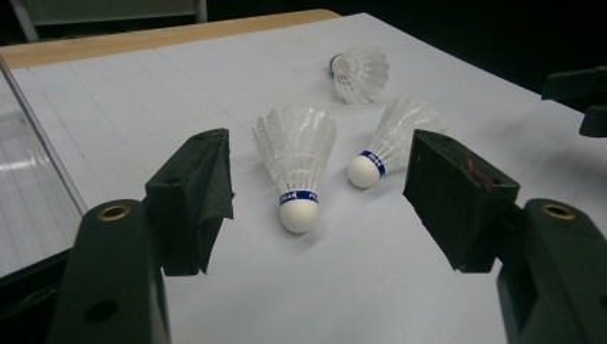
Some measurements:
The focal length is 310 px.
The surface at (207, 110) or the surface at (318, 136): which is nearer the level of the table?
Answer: the surface at (207, 110)
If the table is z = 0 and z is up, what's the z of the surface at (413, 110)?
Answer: approx. 5.2 centimetres
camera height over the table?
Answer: approx. 17.0 centimetres
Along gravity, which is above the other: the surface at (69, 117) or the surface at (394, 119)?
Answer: the surface at (394, 119)
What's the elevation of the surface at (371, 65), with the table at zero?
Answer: approx. 3.5 centimetres
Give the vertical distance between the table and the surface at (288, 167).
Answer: approx. 3.2 centimetres
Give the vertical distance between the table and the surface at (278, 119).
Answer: approx. 5.1 centimetres
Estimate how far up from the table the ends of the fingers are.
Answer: approx. 10.1 centimetres
